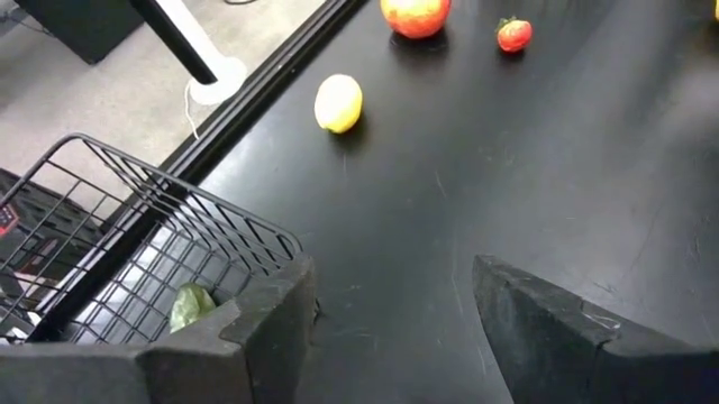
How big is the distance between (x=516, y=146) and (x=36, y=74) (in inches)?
118.99

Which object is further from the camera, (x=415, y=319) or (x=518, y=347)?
(x=415, y=319)

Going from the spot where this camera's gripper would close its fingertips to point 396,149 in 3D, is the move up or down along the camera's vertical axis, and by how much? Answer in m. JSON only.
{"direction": "up", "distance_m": 0.077}

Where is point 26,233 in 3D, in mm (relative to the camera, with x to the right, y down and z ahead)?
(-1035, 88, 1109)

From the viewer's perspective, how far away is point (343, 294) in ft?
1.078

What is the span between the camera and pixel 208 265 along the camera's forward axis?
377mm

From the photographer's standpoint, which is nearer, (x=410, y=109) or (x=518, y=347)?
(x=518, y=347)

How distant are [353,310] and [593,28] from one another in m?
0.393

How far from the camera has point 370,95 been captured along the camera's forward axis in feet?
1.394

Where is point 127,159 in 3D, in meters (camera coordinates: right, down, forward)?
(-0.192, -0.037, 0.294)

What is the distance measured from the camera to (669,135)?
0.321 m

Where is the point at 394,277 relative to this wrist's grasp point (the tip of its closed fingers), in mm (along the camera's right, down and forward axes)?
(18, 45, 214)

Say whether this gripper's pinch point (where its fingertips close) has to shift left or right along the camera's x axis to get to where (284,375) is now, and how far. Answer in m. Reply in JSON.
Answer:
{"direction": "left", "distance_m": 0.027}

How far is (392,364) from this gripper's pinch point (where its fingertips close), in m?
0.215

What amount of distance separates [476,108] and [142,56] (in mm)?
2319

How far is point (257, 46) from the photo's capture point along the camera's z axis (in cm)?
191.3

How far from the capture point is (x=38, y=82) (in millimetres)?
2228

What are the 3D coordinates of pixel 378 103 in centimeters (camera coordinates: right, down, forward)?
(1.7, -11.6, 41.7)

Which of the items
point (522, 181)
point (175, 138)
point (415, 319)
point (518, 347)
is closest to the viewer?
point (518, 347)

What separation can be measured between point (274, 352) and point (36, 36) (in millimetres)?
3485

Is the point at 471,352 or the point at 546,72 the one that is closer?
the point at 471,352

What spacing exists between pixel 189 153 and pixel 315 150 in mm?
155

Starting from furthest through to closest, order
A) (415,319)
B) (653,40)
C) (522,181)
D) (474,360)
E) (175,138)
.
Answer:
(175,138), (653,40), (522,181), (415,319), (474,360)

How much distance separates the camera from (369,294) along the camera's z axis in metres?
0.323

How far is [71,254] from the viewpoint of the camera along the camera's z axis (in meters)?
1.190

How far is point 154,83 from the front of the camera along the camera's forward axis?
1934mm

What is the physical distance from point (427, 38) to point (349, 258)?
0.290m
